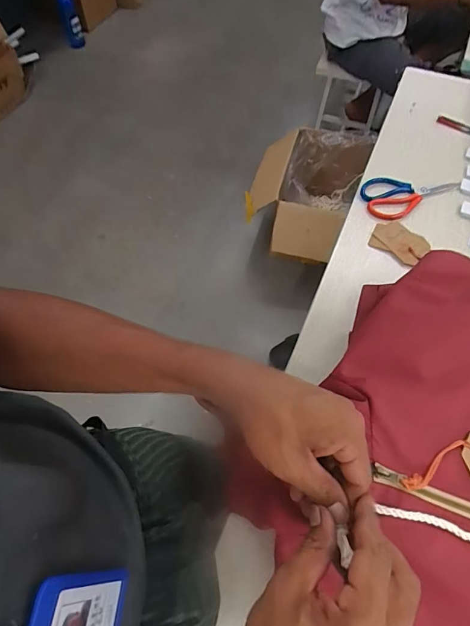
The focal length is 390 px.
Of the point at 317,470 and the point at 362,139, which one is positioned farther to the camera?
the point at 362,139

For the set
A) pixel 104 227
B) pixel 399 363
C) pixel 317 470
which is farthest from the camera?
pixel 104 227

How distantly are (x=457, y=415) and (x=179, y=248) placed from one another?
1466 millimetres

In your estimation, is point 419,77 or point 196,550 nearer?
point 196,550

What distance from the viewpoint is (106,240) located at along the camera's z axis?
175.0 cm

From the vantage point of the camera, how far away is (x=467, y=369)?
419mm

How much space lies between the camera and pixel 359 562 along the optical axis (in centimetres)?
22.7

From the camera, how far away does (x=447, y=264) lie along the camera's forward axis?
1.567ft

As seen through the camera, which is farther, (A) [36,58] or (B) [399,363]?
(A) [36,58]

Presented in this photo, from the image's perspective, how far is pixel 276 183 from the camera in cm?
172.7

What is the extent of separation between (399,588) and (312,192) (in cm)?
168.7

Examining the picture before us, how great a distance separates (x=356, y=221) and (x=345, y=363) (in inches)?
14.64

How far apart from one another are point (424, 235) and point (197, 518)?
613 millimetres

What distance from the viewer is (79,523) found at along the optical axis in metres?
0.304

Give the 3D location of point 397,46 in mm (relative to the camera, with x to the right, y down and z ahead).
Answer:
(553, -903, 1347)

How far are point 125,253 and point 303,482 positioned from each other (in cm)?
161.2

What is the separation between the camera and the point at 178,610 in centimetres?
34.3

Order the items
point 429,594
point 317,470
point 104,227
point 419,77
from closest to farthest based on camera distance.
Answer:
point 317,470
point 429,594
point 419,77
point 104,227

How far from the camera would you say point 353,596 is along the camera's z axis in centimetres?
21.3

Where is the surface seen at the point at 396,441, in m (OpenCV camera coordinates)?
(0.166, 0.131, 0.400)

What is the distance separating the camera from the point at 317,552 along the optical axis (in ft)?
0.826

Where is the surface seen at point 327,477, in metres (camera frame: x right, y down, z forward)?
(0.064, 0.115, 0.272)

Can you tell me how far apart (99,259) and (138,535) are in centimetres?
153.6
